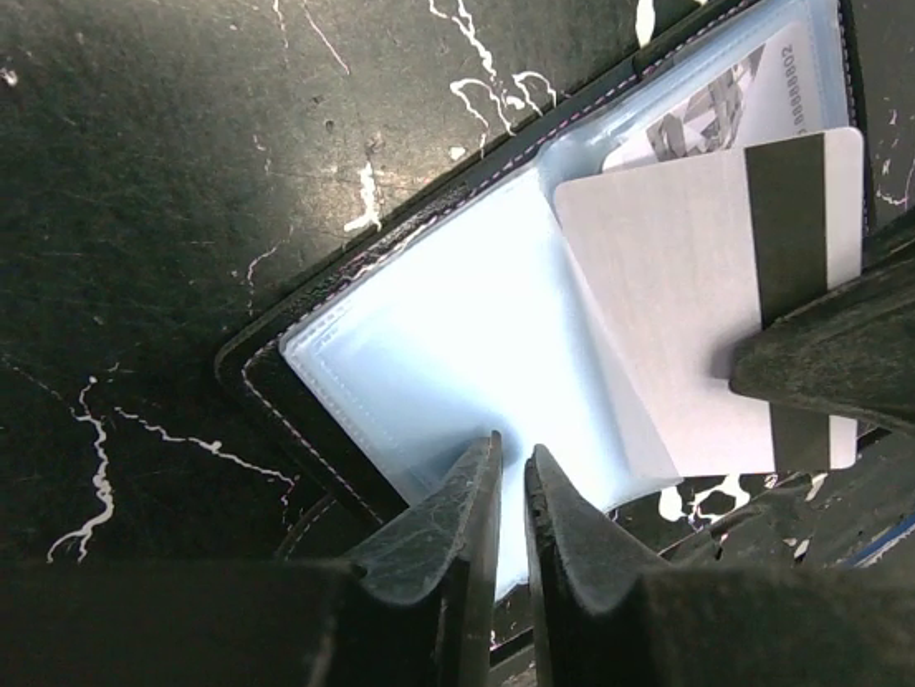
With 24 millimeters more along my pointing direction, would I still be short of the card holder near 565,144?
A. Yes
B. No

A

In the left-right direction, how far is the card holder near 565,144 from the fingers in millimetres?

right 11 millimeters

